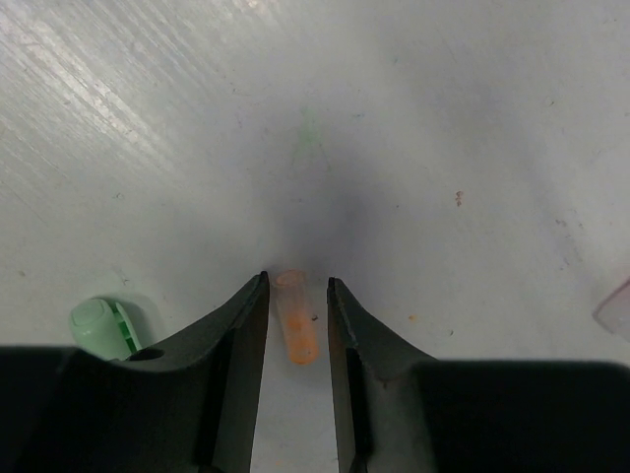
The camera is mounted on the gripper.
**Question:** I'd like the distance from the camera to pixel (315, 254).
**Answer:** About 0.151 m

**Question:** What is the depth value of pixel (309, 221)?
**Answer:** About 0.145 m

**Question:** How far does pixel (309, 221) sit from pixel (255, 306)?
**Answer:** About 0.045 m

